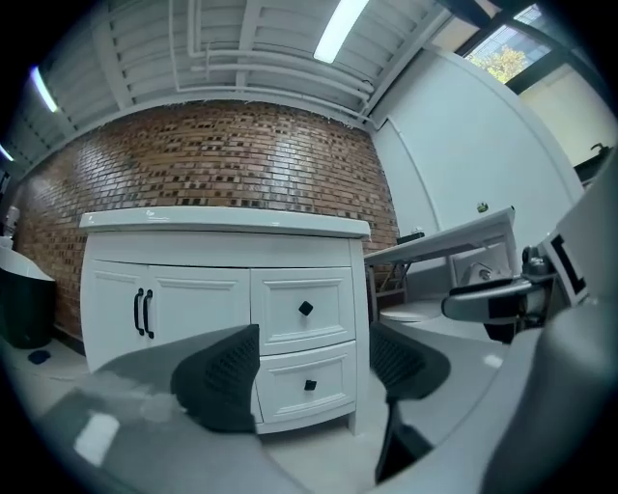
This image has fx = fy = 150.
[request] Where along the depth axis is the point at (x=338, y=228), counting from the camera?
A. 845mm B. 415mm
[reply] B
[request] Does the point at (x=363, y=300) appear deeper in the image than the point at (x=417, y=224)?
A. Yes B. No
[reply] B
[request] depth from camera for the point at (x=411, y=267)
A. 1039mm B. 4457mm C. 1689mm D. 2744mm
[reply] A
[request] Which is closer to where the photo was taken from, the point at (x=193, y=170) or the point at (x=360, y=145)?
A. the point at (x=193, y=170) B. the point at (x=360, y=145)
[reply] A
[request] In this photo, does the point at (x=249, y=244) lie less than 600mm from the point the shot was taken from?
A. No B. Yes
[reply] B
